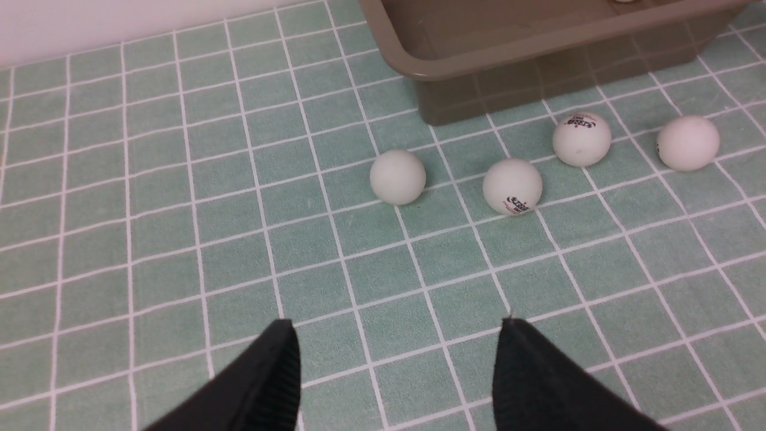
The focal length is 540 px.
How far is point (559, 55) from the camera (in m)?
0.37
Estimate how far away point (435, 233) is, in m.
0.38
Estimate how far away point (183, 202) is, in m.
0.41
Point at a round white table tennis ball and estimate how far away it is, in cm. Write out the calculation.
Pixel: (511, 187)
Edges: (483, 183), (541, 190)
Size in the image = √((541 − 483)² + (190 − 183)²) = 58 px
Physical size ≈ 3.9 cm
Distance from the camera = focal length × physical size ÷ size in the image = 540 × 3.9 ÷ 58 = 36.3 cm
